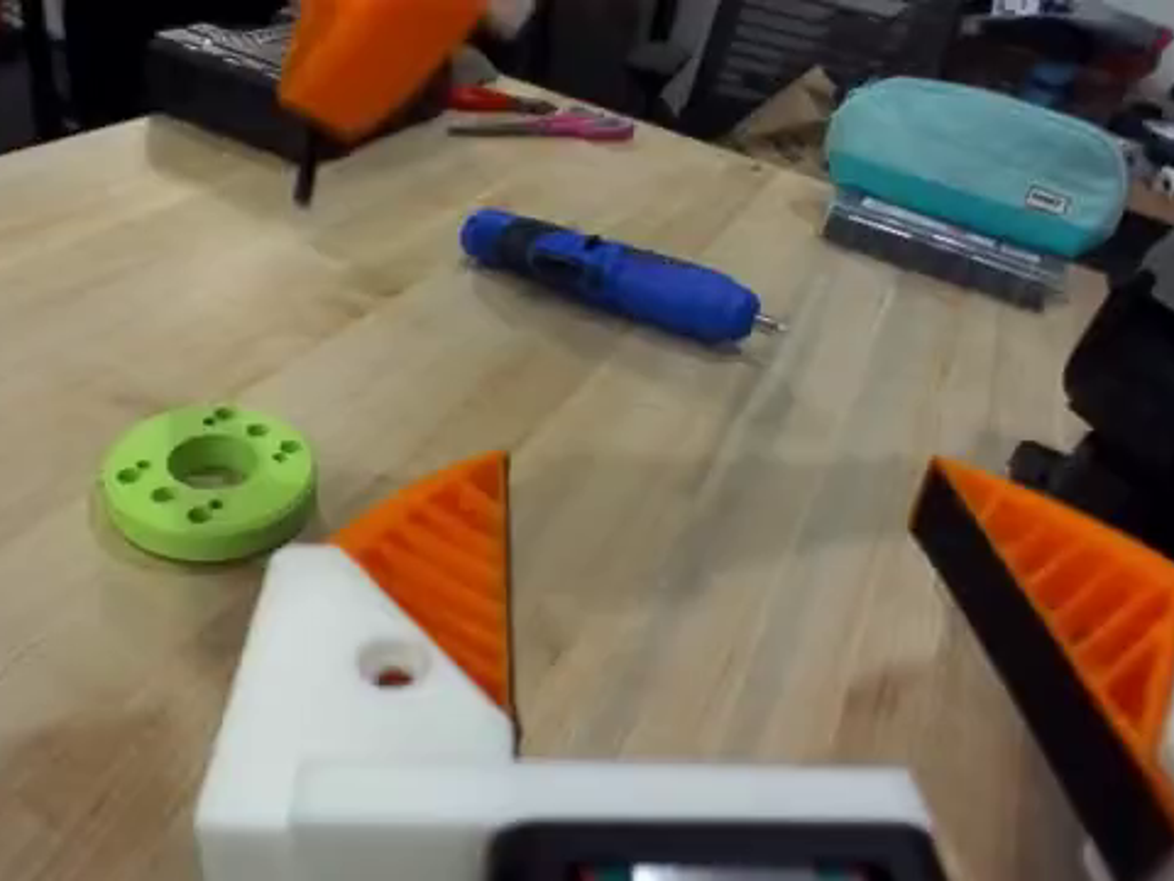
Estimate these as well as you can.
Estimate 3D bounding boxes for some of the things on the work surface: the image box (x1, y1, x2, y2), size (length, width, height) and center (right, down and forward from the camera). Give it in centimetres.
- green plastic ring: [100, 406, 318, 563]; [8.4, 8.3, 2.1]; [-16.3, 2.1, 37.5] cm

